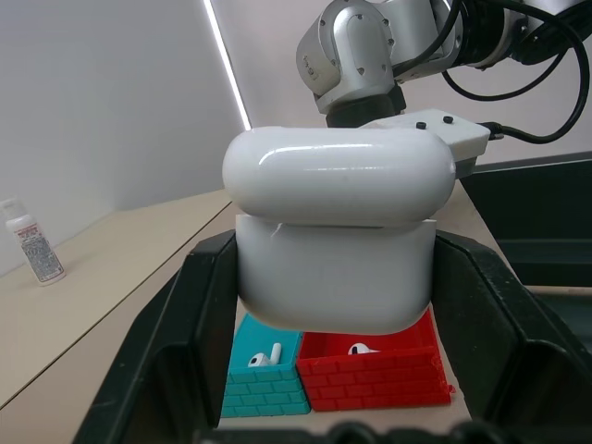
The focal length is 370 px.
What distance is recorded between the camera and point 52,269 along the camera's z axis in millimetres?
523

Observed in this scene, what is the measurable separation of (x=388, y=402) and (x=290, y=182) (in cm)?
15.8

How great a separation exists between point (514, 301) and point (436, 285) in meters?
0.028

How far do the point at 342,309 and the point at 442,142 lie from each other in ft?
0.147

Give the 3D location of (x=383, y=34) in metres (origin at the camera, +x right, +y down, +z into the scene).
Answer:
(0.061, -0.132, 0.254)

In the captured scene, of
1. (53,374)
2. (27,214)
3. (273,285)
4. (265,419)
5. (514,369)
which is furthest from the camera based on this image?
(27,214)

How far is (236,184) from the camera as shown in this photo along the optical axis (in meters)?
0.081

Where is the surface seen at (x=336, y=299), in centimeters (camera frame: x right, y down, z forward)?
(1.0, 1.8, 8.9)

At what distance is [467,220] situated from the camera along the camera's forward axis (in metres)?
0.359

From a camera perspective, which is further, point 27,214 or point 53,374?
point 27,214

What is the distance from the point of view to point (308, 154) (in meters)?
0.078

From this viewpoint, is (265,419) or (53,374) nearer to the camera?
(265,419)

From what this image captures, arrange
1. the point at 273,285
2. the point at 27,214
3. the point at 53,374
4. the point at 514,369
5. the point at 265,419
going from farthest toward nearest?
the point at 27,214 → the point at 53,374 → the point at 265,419 → the point at 273,285 → the point at 514,369

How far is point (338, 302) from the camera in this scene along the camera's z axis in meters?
0.089

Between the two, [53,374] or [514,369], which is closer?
[514,369]

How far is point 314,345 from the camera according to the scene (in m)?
0.223

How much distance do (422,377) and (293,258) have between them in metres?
0.129

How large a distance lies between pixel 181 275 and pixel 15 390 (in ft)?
1.038

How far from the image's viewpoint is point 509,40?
0.952 feet

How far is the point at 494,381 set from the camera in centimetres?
6.4

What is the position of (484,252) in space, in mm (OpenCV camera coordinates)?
(41, 6, 79)

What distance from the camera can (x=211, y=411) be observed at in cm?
6.9
